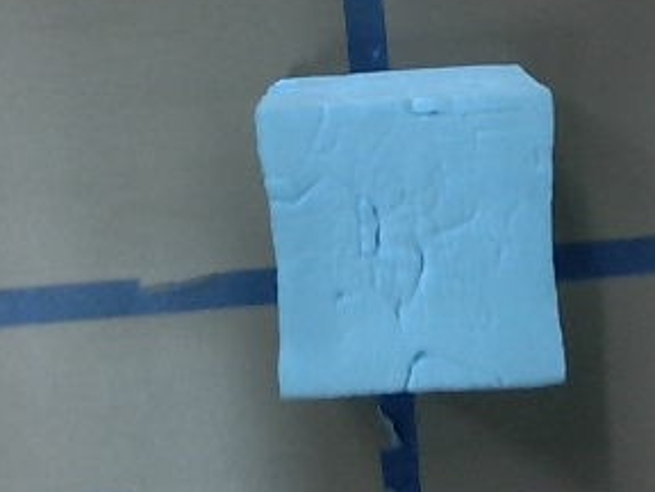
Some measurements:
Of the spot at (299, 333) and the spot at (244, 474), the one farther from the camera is the spot at (244, 474).
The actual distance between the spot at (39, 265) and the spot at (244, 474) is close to 3 in.
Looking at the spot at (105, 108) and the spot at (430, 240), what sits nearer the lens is the spot at (430, 240).
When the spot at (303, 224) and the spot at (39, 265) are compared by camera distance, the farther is the spot at (39, 265).
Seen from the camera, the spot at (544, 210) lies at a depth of 8 in.
